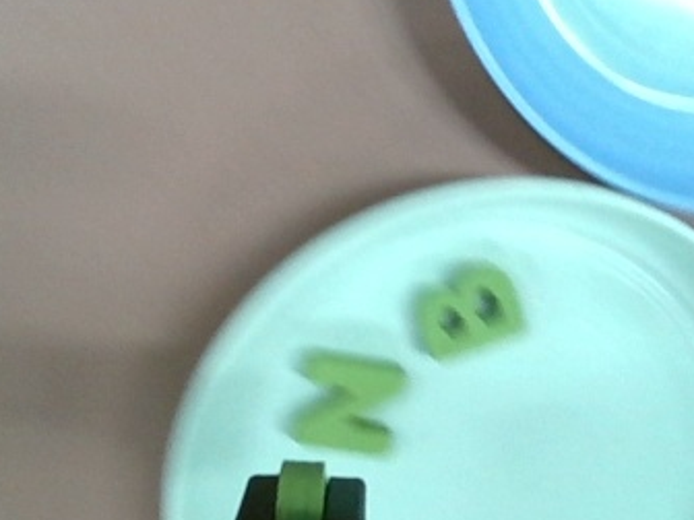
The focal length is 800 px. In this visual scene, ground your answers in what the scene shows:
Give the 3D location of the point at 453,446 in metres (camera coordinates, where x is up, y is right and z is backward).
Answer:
(-0.058, 0.033, -0.248)

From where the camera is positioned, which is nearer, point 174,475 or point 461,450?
point 174,475

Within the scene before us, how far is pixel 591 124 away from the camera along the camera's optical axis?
0.219 m

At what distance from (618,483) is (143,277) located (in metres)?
0.166

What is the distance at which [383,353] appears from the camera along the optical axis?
0.236m

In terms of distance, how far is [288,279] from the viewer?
218mm

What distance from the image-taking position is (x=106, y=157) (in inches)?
9.01

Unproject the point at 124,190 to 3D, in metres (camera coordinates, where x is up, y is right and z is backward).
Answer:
(0.020, -0.064, -0.231)

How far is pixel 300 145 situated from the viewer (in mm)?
233

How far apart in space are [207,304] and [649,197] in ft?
0.427

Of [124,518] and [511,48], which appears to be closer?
[511,48]

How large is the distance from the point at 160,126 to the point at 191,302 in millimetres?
52

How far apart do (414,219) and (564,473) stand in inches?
3.97

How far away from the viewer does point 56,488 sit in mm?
249

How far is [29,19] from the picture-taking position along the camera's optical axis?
0.718 ft

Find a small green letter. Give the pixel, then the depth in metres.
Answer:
(302, 512), 0.138 metres

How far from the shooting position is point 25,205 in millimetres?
230

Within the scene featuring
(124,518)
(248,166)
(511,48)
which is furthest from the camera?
(124,518)
